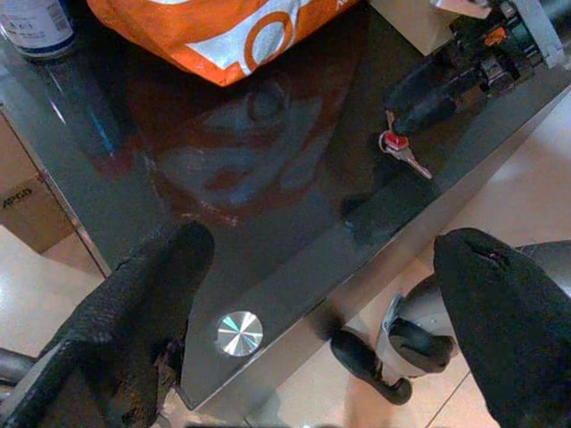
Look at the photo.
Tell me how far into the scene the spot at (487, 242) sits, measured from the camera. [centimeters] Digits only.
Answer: 8.5
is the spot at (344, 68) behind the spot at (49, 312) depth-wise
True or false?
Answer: false
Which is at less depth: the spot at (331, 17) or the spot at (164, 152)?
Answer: spot at (164, 152)
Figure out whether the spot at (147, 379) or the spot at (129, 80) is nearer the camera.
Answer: spot at (147, 379)
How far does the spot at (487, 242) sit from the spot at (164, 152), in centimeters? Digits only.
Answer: 27.5
